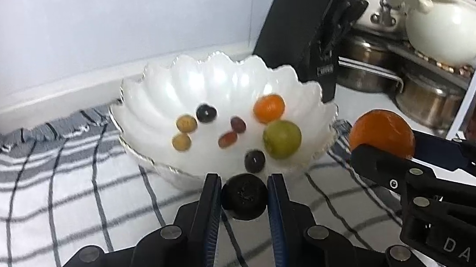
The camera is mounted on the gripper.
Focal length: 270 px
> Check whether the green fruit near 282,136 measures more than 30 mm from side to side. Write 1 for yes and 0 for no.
1
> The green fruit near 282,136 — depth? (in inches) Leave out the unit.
12.5
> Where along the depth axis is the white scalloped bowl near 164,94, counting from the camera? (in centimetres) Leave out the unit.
40.3
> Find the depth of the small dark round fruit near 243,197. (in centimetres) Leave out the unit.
11.8
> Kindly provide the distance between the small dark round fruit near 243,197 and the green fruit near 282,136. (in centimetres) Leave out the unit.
20.5
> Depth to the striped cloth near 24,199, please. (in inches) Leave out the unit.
9.4
